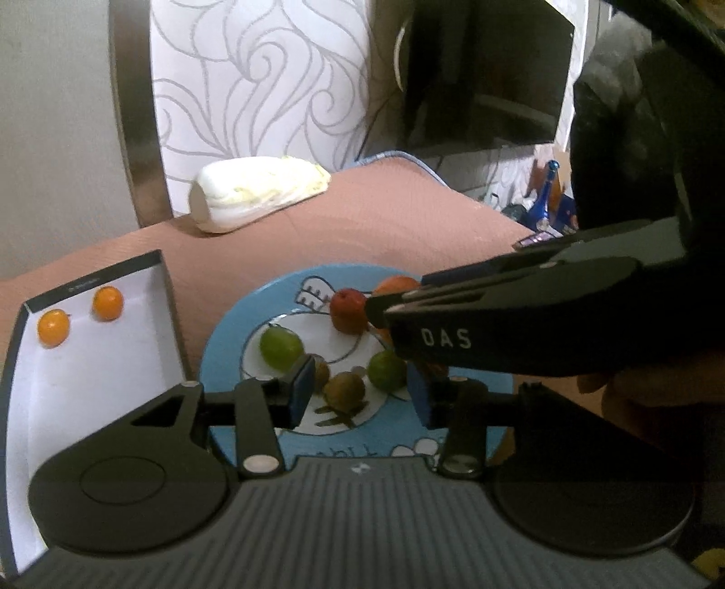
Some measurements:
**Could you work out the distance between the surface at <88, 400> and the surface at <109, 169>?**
326 mm

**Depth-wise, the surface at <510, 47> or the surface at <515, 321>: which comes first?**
the surface at <515, 321>

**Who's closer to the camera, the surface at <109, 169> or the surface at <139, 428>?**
the surface at <139, 428>

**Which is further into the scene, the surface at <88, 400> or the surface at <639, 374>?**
the surface at <88, 400>

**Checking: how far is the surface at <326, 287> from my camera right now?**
282 mm

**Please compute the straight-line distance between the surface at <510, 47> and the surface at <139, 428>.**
1024 mm

